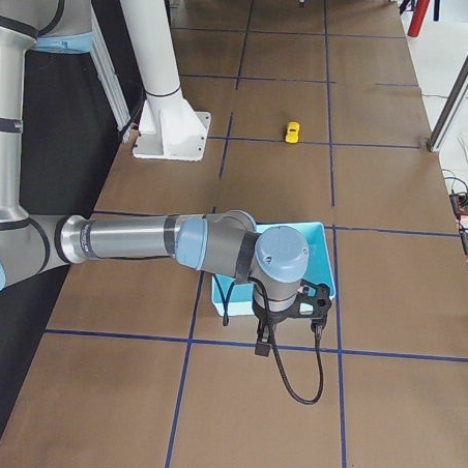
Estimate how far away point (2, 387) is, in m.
1.036
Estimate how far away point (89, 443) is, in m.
0.885
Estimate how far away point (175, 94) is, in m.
1.300
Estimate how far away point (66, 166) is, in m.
1.271
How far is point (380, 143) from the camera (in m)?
1.466
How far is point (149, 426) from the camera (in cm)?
90.7
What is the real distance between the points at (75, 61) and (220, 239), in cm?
105.4
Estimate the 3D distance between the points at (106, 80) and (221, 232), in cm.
100.5
